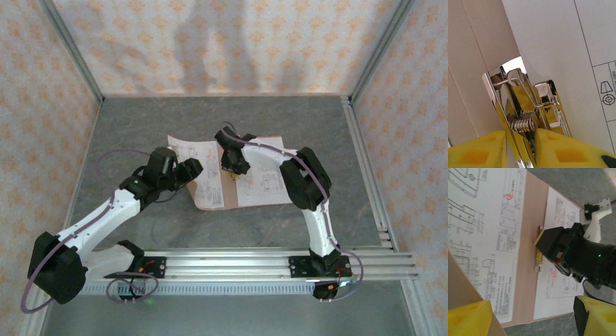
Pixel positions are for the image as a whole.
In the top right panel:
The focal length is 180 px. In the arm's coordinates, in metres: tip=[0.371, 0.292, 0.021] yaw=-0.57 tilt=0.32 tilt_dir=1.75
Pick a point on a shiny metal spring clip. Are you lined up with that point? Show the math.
Shiny metal spring clip: at (524, 104)
Going straight down, the gripper lands at: (522, 136)
Error right in the image ≈ 0.000 m
Error up in the image ≈ 0.018 m
Image right, in the arm's axes = (cos(yaw), sin(yaw)) = (cos(-0.57), sin(-0.57)) = (0.842, -0.540)
Image up, in the arm's axes = (-sin(yaw), cos(yaw)) = (0.540, 0.842)
Move = error right × image right + error up × image up = 0.000 × (0.842, -0.540) + 0.018 × (0.540, 0.842) = (0.010, 0.015) m
Goal = tip + move = (0.371, 0.292) + (0.010, 0.015) = (0.381, 0.307) m
Length of the move = √(0.010² + 0.015²) = 0.018 m
Lined up (within 0.02 m)? 0.018 < 0.02, so yes
